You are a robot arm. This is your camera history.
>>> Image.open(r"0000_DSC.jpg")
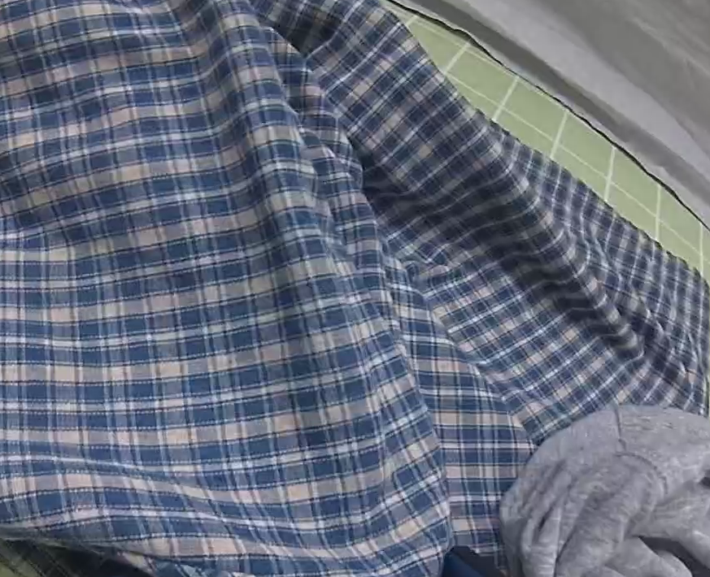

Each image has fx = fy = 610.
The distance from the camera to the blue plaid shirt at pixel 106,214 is 15.9 centimeters.
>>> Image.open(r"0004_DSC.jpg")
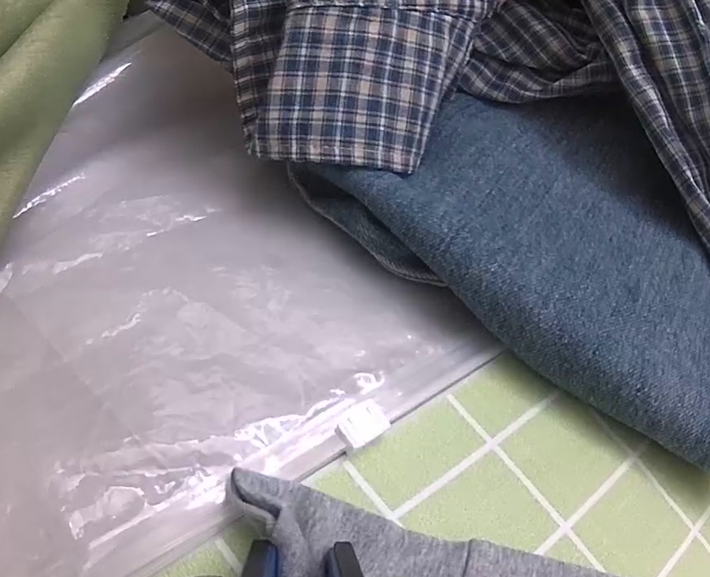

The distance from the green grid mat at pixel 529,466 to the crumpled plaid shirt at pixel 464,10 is 19.1 centimeters.
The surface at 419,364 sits 21.7 centimeters from the camera.
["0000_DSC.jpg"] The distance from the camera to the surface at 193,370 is 15.3 centimeters.
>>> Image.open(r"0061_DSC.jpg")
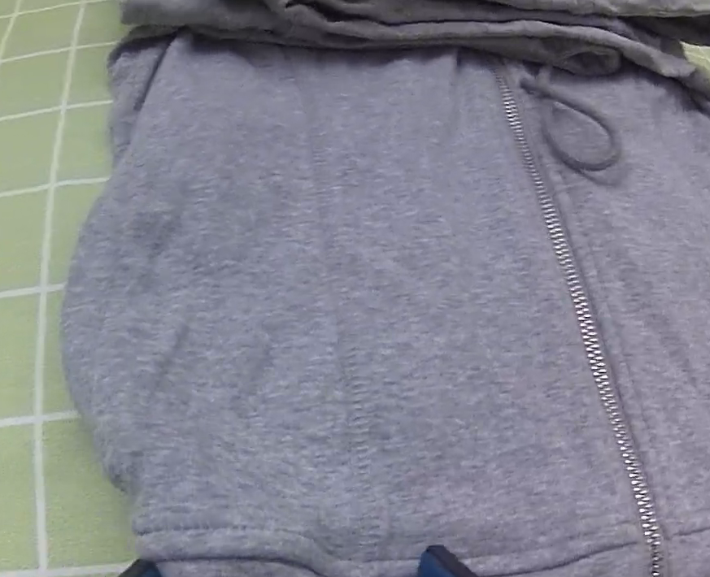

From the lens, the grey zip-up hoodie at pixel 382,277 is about 19.7 centimeters away.
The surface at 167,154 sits 20.4 centimeters from the camera.
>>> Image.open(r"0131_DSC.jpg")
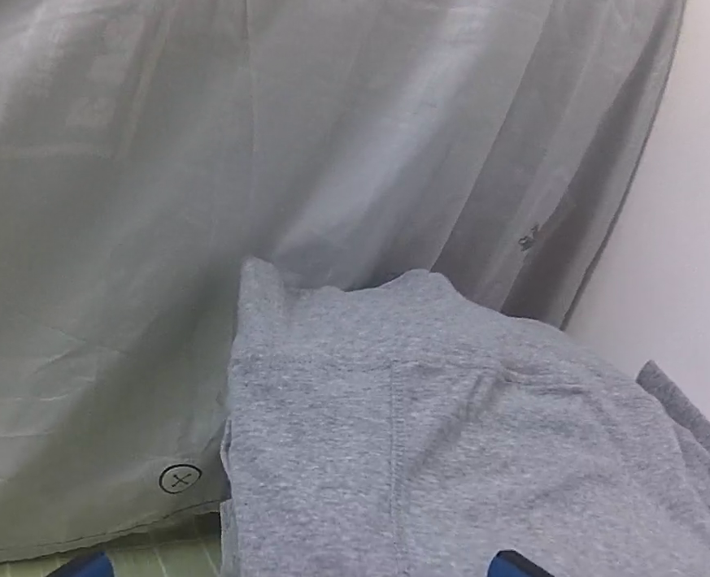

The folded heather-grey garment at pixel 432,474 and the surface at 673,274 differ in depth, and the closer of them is the folded heather-grey garment at pixel 432,474.
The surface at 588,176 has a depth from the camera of 44.9 centimeters.
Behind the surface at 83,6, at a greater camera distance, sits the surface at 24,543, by 9.9 centimeters.
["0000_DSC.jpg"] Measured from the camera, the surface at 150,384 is 14.8 centimeters away.
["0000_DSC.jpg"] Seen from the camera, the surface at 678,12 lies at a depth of 32.1 centimeters.
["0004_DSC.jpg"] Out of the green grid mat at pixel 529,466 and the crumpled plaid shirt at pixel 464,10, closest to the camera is the green grid mat.
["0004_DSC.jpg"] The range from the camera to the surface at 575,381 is 21.2 centimeters.
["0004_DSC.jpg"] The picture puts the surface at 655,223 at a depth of 25.8 centimeters.
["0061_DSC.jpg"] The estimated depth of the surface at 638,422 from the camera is 18.9 centimeters.
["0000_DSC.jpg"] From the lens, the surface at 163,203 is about 16.0 centimeters away.
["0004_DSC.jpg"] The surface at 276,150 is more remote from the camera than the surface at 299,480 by 6.5 centimeters.
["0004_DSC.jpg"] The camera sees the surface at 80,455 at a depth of 16.7 centimeters.
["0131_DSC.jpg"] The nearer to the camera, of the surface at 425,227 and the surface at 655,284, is the surface at 425,227.
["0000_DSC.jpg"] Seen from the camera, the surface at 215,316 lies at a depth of 15.9 centimeters.
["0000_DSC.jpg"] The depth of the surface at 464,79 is 35.1 centimeters.
